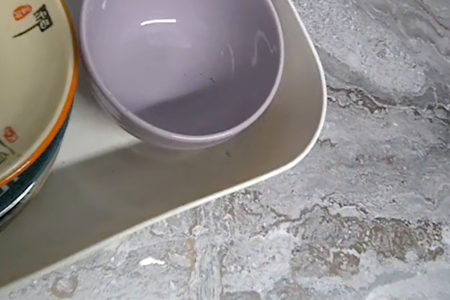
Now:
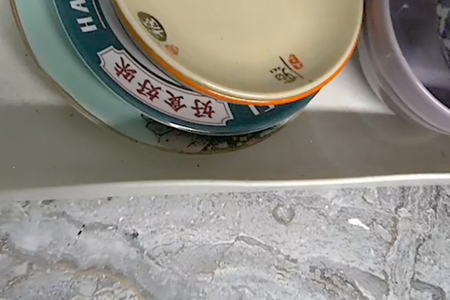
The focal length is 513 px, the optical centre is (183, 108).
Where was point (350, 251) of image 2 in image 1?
[148, 294]
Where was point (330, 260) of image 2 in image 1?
out of view
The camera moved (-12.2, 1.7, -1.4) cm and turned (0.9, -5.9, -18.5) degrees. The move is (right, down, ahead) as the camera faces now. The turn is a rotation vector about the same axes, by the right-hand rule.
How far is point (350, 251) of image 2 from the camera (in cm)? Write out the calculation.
Match in image 1: (148, 294)
Lens distortion: small, but non-square pixels can throw off triangulation
Depth by eye ≈ 30.8 cm
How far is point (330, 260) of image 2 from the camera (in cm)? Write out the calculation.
Match in image 1: out of view, so can't triangulate
Depth by eye ≈ 30.3 cm
